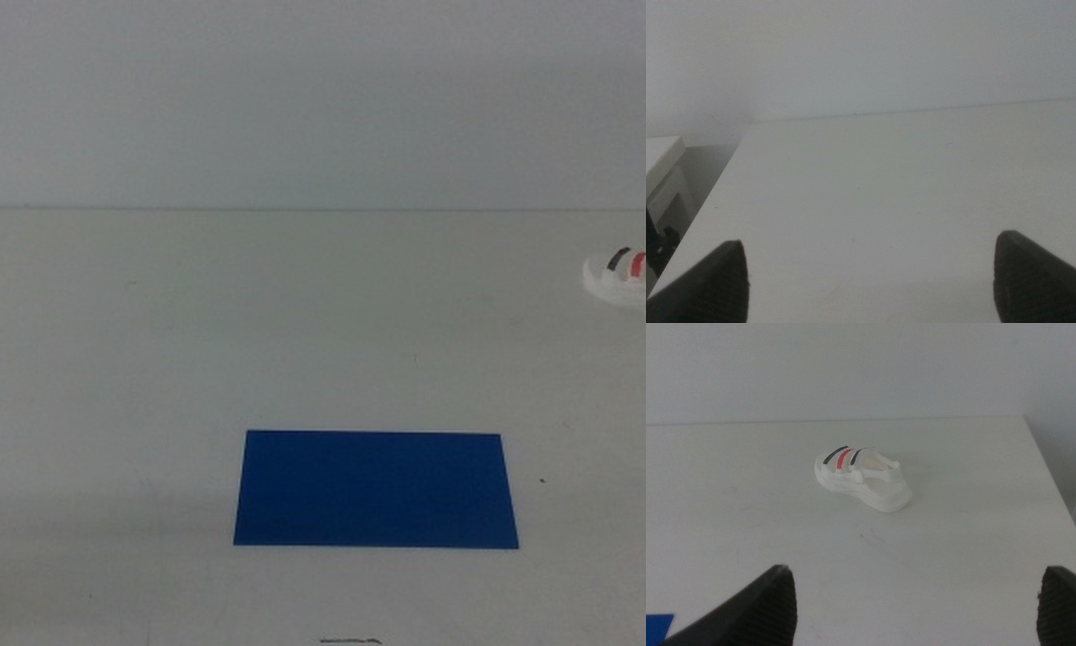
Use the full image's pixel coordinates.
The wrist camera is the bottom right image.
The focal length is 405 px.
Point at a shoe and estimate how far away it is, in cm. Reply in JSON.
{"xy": [864, 477], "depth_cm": 45.1}
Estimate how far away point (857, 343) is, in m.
0.534
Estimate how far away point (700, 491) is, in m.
0.491
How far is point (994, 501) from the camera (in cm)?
47.6
